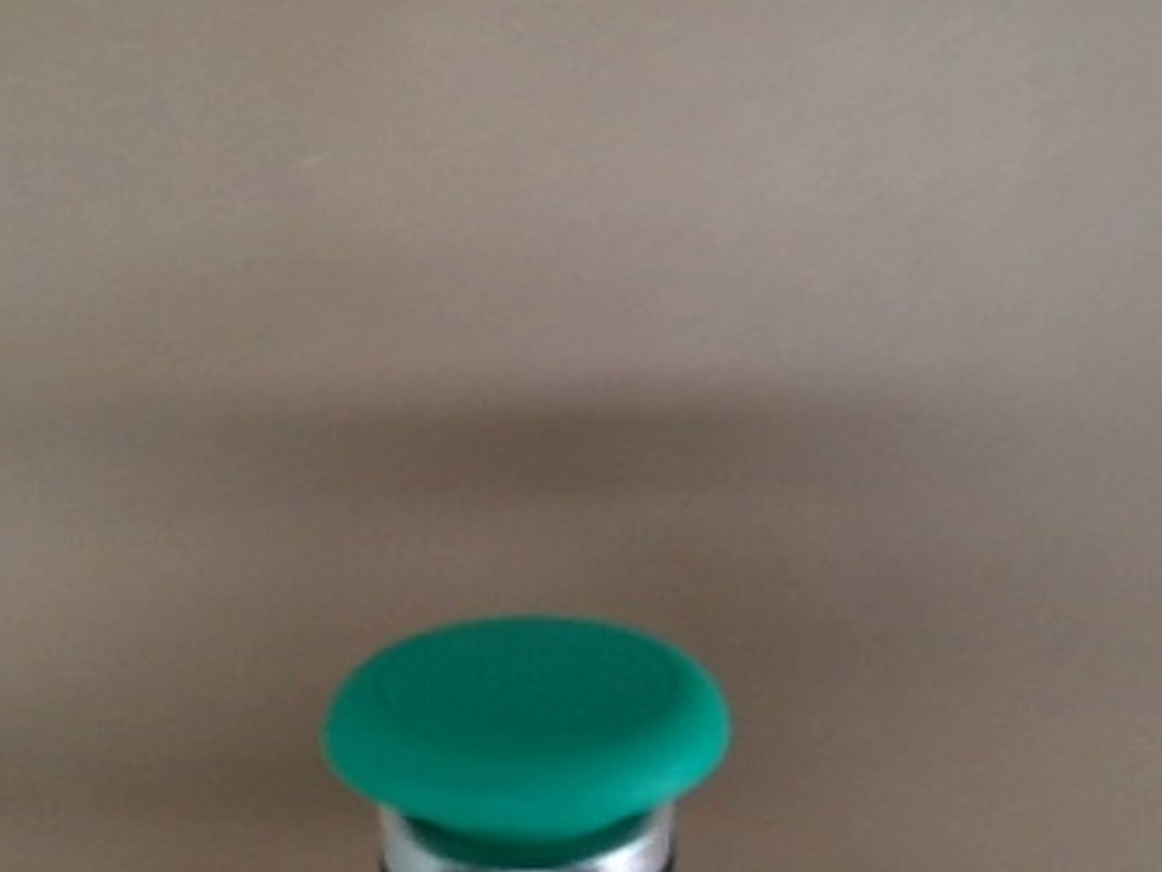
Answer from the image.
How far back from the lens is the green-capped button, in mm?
136
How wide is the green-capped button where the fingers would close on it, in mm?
41
